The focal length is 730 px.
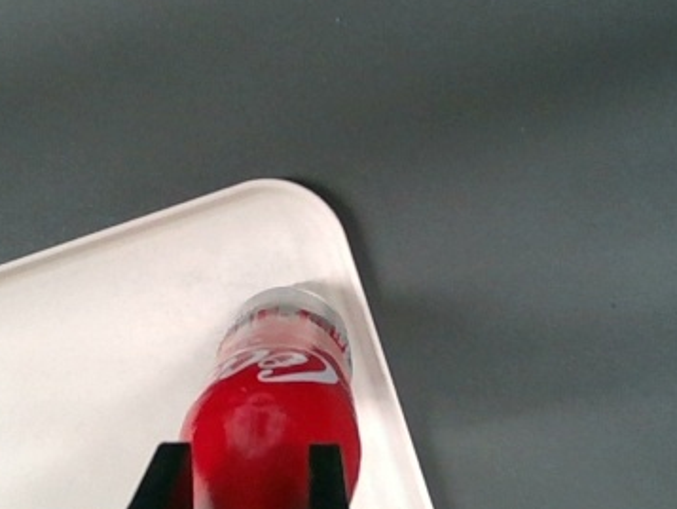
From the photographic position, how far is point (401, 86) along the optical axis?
311 millimetres

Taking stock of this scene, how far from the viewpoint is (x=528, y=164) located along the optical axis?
0.313 metres

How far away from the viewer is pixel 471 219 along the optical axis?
315 millimetres

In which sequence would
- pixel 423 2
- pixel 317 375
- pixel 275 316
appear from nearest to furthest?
pixel 317 375
pixel 275 316
pixel 423 2

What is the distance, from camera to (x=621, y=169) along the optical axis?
1.028 feet

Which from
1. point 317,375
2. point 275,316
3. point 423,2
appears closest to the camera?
point 317,375

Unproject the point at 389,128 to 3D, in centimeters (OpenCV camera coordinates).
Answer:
(2.1, -5.4, 31.3)

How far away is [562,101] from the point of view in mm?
311

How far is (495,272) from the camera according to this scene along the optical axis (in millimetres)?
317

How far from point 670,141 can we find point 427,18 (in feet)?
0.371

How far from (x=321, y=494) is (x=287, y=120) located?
21.1 centimetres

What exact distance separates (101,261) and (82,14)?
0.358ft

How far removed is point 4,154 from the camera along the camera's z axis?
0.315 meters

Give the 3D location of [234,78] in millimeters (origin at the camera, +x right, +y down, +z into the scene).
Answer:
(-45, -76, 312)

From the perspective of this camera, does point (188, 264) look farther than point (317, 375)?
Yes

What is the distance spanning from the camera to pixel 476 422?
32.2cm

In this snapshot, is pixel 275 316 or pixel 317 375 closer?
pixel 317 375

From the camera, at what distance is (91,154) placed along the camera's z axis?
31.5cm

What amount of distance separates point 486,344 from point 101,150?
0.615 ft

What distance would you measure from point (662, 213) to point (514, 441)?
11.5cm

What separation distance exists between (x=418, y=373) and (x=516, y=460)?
0.186ft

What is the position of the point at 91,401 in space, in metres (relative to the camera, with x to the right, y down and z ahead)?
(-0.111, 0.066, 0.323)

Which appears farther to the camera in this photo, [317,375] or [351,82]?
[351,82]
